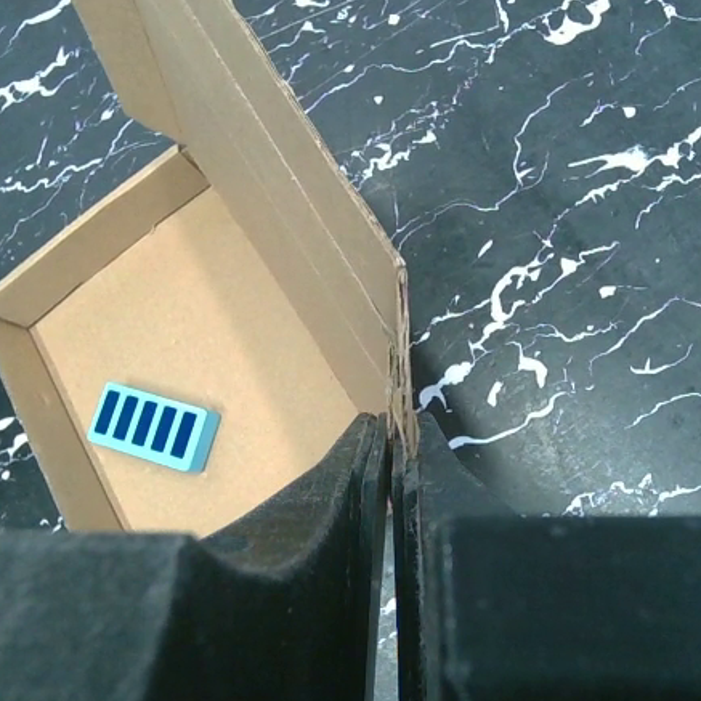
[request] The small blue striped block length?
[reply] Maybe 59 millimetres.
[request] Would you say the small blue striped block is wider than 45 millimetres?
[reply] No
[request] how far the small blue striped block at [145, 425] from the box at [235, 284]
[reply] Approximately 80 millimetres.
[request] So how far away from us is the small blue striped block in this picture?
[reply] 296 millimetres.
